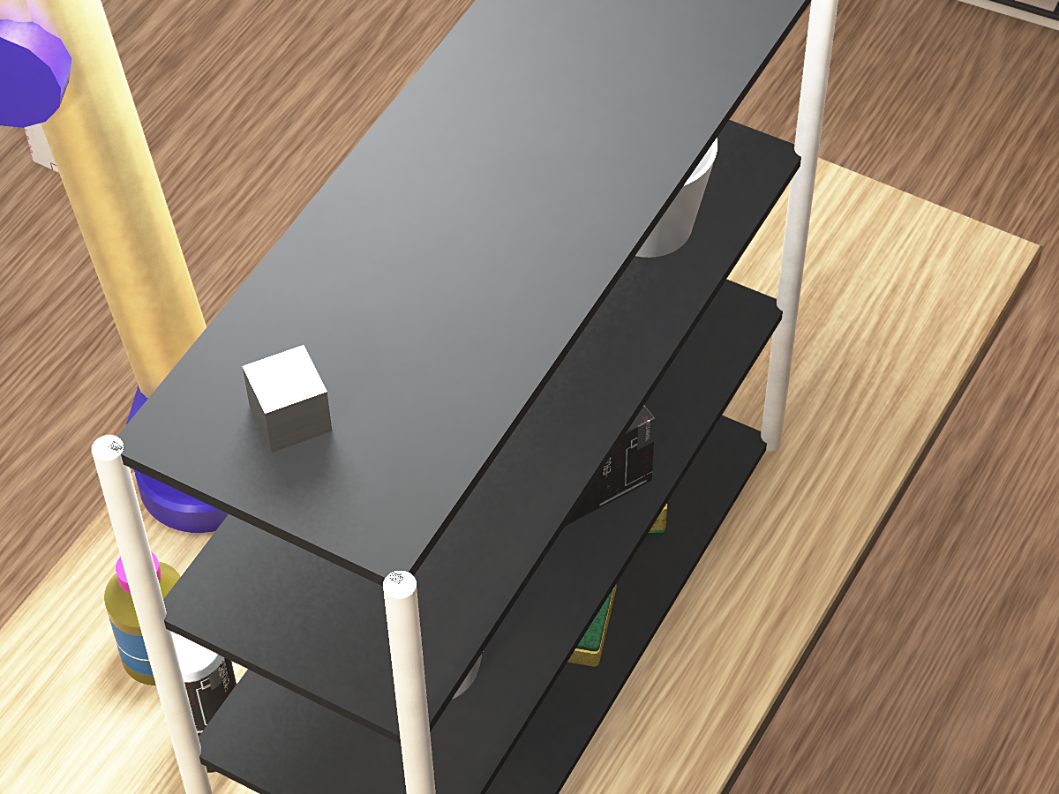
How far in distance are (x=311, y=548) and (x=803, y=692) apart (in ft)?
5.425

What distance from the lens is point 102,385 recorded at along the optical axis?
3.013 m

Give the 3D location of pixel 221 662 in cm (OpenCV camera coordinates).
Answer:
(-20.6, 17.8, 152.1)

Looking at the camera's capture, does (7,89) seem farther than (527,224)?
Yes

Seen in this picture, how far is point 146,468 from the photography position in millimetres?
1174

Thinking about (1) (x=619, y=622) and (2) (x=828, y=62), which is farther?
(1) (x=619, y=622)

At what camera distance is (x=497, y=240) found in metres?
1.264

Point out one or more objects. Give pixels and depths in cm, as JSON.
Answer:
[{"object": "cube", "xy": [288, 398], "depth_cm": 115.5}]

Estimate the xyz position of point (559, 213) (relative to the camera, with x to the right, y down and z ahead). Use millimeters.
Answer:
(17, -103, 1276)

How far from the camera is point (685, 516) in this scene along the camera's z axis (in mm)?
1735

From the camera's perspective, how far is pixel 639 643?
1.667 metres

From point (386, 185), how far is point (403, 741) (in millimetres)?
312

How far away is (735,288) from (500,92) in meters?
0.382

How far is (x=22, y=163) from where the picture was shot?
3262 mm

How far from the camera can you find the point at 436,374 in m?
1.206

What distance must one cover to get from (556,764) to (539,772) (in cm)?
1.3

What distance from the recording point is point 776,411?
1.743 m

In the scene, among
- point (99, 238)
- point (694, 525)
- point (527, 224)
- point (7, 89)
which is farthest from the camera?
point (694, 525)
